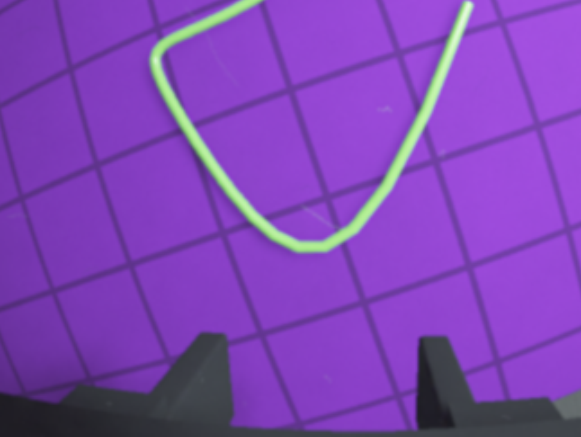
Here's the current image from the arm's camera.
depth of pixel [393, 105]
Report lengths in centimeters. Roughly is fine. 23
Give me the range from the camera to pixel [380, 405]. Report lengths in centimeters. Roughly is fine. 25
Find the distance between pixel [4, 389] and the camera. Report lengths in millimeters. 282
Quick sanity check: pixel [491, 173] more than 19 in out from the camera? No.
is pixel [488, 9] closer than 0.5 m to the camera Yes.
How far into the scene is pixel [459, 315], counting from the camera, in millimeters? 240
